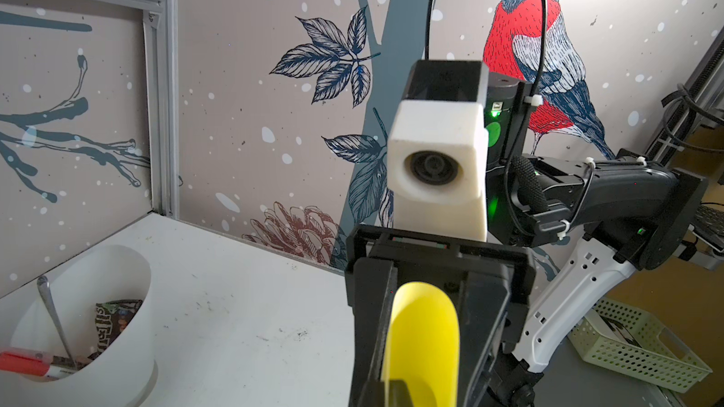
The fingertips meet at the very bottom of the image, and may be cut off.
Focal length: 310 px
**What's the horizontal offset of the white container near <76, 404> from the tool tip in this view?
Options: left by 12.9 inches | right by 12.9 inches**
left by 12.9 inches

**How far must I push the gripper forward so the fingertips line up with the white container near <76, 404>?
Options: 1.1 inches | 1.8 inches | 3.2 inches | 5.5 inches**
5.5 inches

